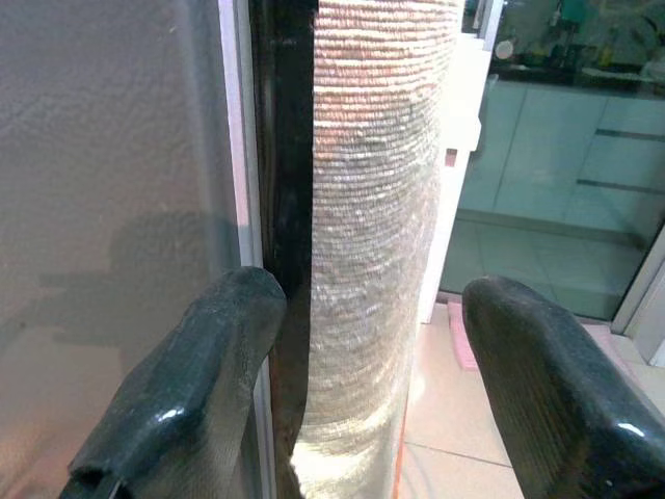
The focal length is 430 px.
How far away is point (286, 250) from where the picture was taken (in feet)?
0.324

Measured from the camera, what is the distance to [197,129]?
0.095 m

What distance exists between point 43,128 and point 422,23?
0.296 ft

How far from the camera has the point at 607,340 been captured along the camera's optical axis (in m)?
1.181

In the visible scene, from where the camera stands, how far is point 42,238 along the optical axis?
11.9 centimetres

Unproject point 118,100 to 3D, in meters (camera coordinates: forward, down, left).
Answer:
(0.093, -0.033, 0.048)

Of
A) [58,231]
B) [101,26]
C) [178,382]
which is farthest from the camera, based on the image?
[58,231]

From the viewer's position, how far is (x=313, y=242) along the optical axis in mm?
96

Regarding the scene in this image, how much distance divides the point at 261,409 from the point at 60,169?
83mm

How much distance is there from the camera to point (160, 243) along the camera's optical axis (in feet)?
0.367

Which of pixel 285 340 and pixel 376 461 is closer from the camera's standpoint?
pixel 285 340

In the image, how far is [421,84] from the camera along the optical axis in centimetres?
9.3

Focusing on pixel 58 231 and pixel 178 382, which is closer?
pixel 178 382

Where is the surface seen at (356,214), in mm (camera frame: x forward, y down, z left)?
(97, -8, -5)

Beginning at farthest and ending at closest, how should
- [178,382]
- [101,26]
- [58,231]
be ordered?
[58,231] → [101,26] → [178,382]

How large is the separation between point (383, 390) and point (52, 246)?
107 mm

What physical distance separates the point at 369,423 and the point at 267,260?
72mm

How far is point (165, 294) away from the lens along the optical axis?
0.395ft

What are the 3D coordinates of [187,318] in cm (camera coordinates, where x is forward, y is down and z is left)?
(7.2, 1.2, 2.5)

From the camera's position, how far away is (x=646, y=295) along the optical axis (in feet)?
3.664

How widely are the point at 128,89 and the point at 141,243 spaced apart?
0.131 ft

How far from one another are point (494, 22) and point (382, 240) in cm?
100.5

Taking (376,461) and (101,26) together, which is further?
(376,461)
